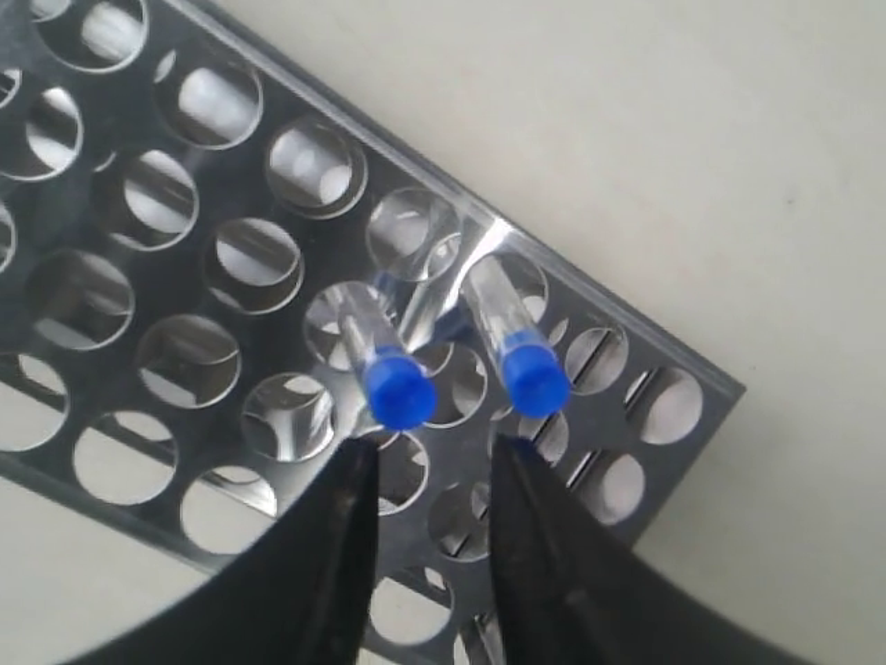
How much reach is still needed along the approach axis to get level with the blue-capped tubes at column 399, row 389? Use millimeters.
10 mm
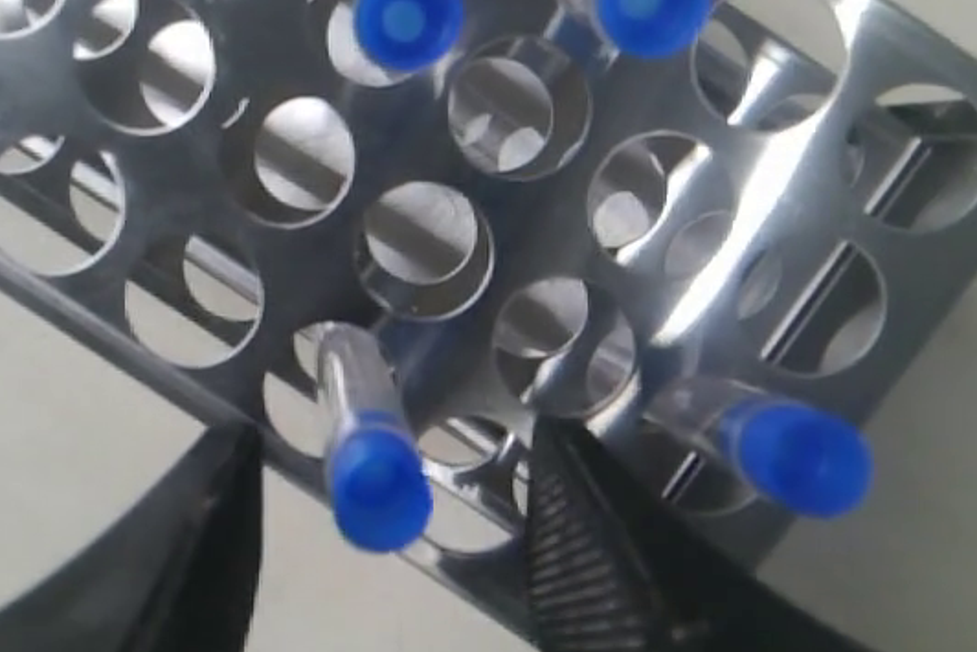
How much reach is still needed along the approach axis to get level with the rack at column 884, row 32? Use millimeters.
31 mm
